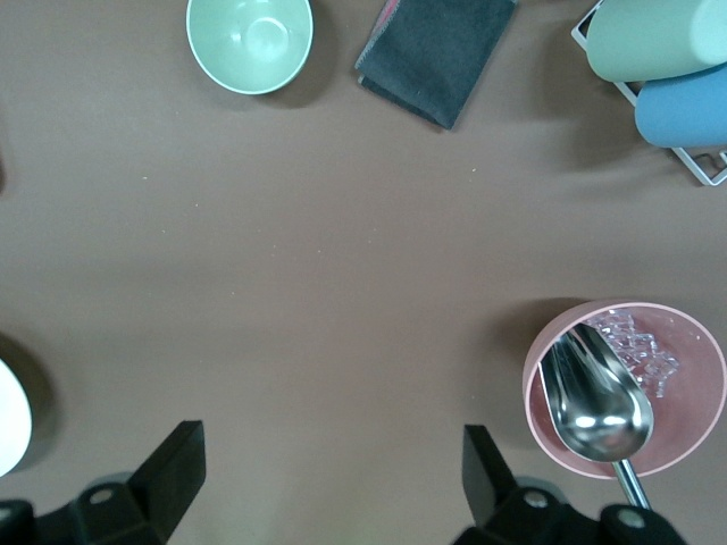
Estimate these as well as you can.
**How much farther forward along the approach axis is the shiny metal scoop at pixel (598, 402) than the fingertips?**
27.7 cm

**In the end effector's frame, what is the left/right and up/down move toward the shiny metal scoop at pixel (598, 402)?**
right by 25.4 cm / down by 10.7 cm

